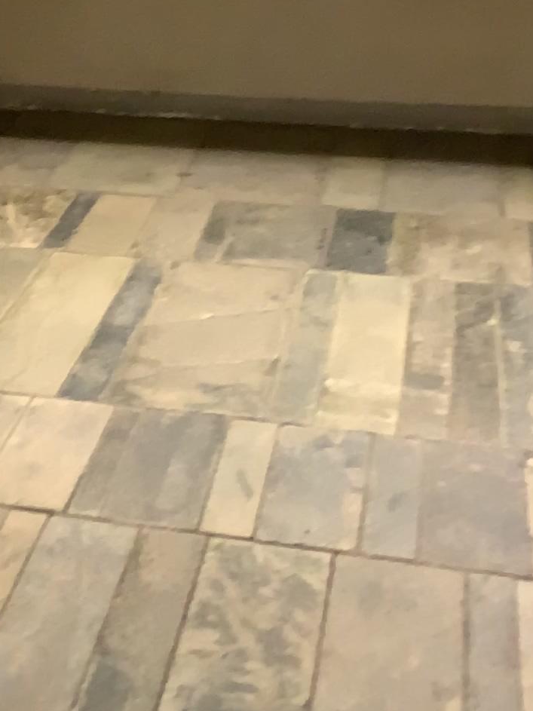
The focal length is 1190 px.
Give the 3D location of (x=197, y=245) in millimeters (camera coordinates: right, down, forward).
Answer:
(-154, -245, 2662)

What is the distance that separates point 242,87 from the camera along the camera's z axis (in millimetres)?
3323

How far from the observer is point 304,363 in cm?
223

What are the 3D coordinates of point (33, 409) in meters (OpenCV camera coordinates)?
(-0.41, 0.09, 2.08)

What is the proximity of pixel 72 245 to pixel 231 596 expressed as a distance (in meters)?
1.18

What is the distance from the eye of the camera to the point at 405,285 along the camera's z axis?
2.51 meters

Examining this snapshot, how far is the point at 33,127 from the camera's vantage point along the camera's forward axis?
333 cm

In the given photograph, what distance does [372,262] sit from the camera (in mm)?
2600

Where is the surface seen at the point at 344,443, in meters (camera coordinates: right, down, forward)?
(0.13, 0.14, 2.02)

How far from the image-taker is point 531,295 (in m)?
2.47

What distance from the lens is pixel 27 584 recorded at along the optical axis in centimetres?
171

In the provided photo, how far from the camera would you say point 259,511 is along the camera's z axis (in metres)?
1.86

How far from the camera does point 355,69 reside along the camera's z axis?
3254 millimetres
